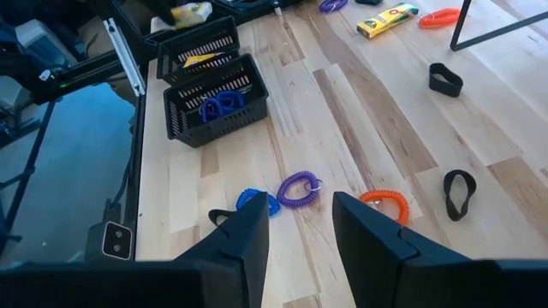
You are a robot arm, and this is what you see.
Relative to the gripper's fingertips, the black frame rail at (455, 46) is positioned 25 cm to the right, 6 cm up and 35 cm forward.
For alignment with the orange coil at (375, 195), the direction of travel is right.
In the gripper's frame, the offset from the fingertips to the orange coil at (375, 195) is 10 cm to the right, 10 cm down and 19 cm forward.
